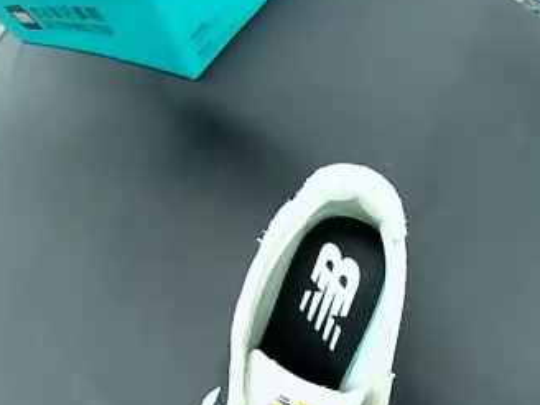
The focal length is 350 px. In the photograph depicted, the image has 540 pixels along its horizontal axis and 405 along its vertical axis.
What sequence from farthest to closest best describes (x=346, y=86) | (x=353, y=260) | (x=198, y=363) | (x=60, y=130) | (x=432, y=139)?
(x=60, y=130)
(x=346, y=86)
(x=432, y=139)
(x=198, y=363)
(x=353, y=260)

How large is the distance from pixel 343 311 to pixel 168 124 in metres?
0.216

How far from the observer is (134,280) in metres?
0.260

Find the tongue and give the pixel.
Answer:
(300, 387)

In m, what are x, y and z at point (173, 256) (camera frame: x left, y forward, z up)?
(0.075, 0.261, -0.040)

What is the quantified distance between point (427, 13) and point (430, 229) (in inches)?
9.43

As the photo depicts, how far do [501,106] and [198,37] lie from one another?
274 millimetres

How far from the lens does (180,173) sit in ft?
0.919

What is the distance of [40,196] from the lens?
30.0cm

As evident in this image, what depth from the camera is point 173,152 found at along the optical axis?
0.287 metres

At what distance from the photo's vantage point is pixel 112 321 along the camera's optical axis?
253 millimetres

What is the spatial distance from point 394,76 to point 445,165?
0.093 m

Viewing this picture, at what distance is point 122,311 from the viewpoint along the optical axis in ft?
0.834

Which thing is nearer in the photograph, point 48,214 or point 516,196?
point 516,196

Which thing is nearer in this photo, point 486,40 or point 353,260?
point 353,260

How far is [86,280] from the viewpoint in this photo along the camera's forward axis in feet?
0.875

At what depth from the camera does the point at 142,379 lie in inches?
9.32

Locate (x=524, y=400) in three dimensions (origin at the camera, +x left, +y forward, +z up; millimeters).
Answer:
(-209, 190, -149)
